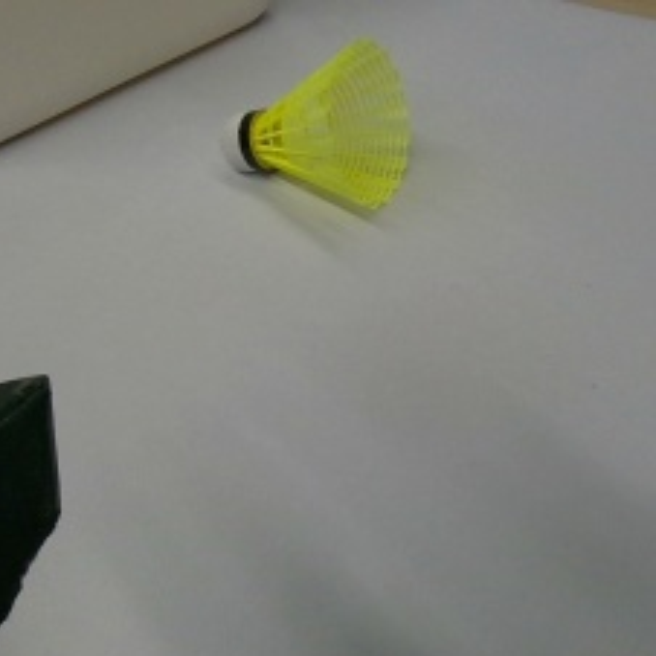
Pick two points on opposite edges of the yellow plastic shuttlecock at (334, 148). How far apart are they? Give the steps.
Real span ≈ 5.8 cm
Opposite edges: (296, 89), (373, 208)
Apparent span = sqrt((373 - 296)^2 + (208 - 89)^2) = 142 px
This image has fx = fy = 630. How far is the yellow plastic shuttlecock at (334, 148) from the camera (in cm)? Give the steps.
Distance = focal length * real span / apparent span = 630 * 5.8 / 142 = 25.7 cm
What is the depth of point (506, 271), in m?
0.230
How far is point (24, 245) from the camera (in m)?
0.284
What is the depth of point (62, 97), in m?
0.348
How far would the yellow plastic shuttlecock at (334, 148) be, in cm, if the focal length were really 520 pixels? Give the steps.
Distance = focal length * real span / apparent span = 520 * 5.8 / 142 = 21.2 cm
